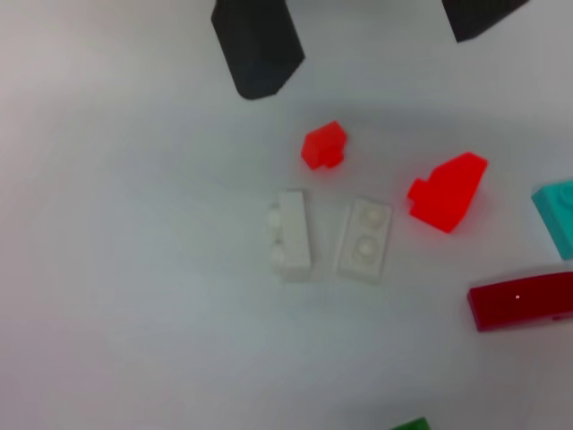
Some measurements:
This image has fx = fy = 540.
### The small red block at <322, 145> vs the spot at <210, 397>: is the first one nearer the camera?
nope

